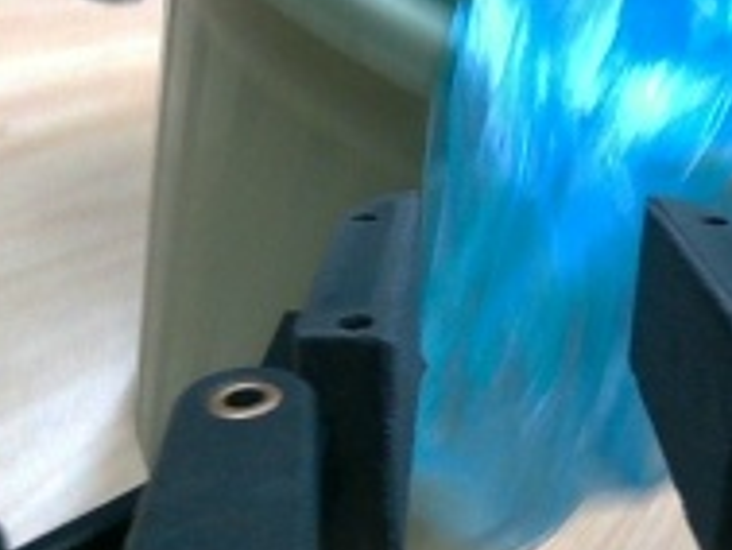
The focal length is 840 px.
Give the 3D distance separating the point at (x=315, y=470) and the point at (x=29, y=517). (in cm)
Approximately 22.9 cm.
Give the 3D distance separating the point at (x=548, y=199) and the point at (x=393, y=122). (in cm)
Approximately 3.5 cm.
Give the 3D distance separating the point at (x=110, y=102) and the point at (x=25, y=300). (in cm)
Approximately 14.6 cm.
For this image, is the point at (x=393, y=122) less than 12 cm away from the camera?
No.
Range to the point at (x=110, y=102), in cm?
Depth: 43.7 cm.
